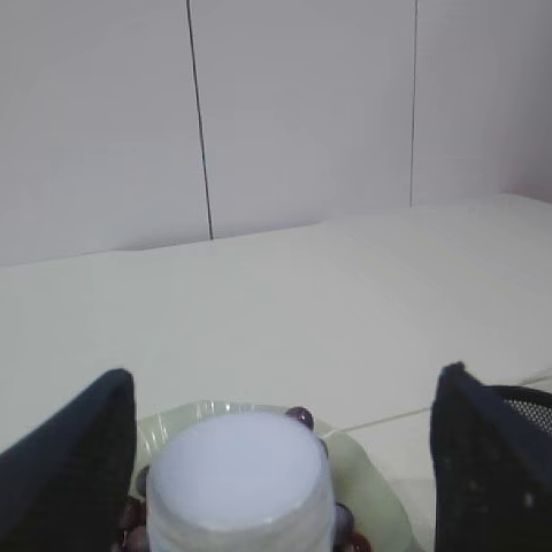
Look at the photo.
Along the gripper's own axes, the plate at (361, 488) is offset from the fingertips by 0.048 m to the right, 0.170 m down and 0.159 m forward.
